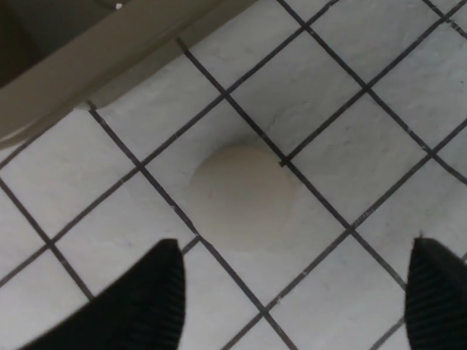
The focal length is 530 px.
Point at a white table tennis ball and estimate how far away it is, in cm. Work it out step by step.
Position in the image: (240, 191)
Opposite edges: (228, 249), (251, 147)
Span in the image = √((251 - 228)² + (249 - 147)²) = 105 px
Physical span ≈ 4.3 cm
Distance from the camera = focal length × physical span / span in the image = 530 × 4.3 / 105 = 21.7 cm
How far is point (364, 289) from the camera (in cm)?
21.3
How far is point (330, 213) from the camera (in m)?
0.22
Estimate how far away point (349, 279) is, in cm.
21.4
